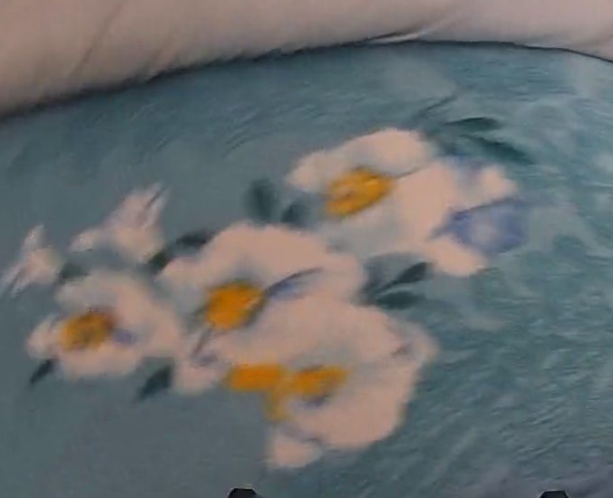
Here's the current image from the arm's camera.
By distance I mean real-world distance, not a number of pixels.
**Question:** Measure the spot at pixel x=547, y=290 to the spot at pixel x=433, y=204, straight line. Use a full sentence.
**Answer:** The distance separating the spot at pixel x=547, y=290 and the spot at pixel x=433, y=204 is roughly 6.3 cm.

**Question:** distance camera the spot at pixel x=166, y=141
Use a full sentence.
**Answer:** The distance between the lens and the spot at pixel x=166, y=141 is 26.8 cm.

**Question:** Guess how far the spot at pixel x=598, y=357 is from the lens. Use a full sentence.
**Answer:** Looking through the camera, the spot at pixel x=598, y=357 is about 21.3 cm away.

